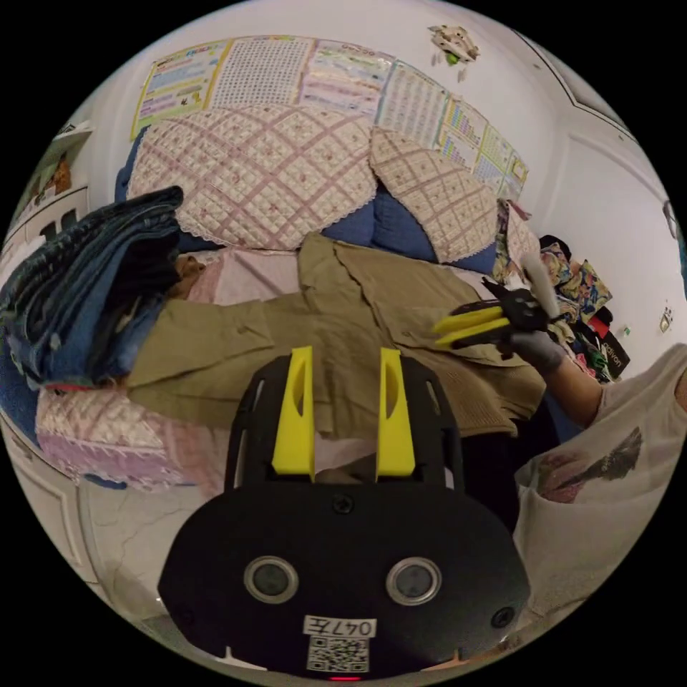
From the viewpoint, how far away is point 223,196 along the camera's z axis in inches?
25.04

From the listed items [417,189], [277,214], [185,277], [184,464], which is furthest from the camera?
[417,189]

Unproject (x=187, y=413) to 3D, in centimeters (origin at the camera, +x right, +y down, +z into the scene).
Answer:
(-31.1, 12.6, 31.6)

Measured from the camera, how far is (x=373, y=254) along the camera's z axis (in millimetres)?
1044

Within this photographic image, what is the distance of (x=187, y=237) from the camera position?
2.127 feet

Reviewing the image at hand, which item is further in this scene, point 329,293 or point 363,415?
point 329,293

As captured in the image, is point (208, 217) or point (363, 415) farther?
point (208, 217)

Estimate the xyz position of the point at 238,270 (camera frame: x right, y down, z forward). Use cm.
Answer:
(-40.5, -30.1, 67.4)

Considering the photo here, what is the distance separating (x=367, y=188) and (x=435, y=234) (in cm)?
53.3

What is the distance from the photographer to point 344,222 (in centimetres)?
92.8

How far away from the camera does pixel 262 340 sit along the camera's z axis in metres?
0.445

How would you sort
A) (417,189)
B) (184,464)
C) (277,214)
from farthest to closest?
(417,189) > (277,214) > (184,464)

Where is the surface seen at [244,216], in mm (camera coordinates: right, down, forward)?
(-448, -593, 718)

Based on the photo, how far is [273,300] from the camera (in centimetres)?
56.1

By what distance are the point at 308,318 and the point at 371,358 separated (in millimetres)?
197

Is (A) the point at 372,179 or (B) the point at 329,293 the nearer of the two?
(B) the point at 329,293

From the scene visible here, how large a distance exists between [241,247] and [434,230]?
3.756ft

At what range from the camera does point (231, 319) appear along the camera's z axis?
48.1 cm

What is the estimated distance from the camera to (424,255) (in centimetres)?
120.5

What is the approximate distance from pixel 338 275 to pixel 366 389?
0.518 m

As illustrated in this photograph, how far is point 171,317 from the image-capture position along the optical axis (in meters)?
0.415

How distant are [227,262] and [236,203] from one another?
0.284m

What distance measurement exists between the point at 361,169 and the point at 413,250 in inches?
23.46
